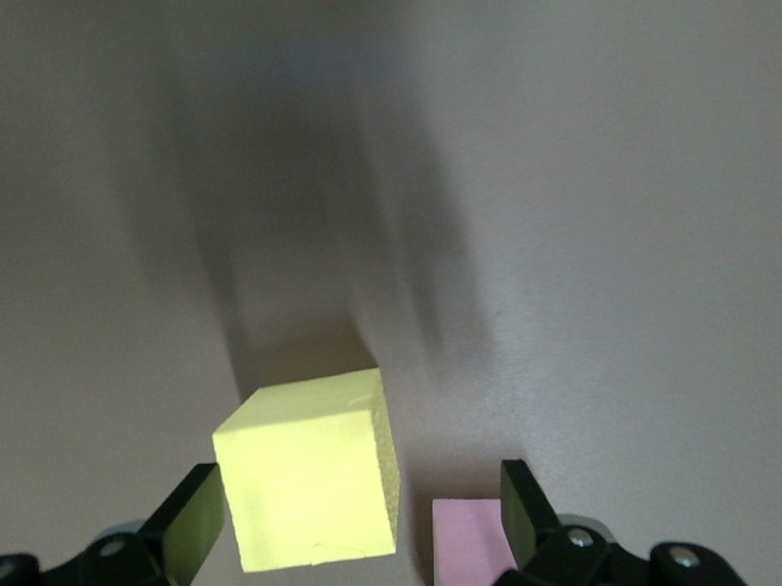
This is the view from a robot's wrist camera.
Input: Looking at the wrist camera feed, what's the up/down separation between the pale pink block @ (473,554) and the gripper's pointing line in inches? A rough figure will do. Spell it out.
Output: Down two inches
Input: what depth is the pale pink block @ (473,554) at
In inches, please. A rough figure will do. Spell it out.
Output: Eight inches
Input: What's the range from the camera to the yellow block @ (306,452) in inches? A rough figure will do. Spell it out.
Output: Seven inches
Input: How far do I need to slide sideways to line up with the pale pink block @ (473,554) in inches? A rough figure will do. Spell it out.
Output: Right two inches
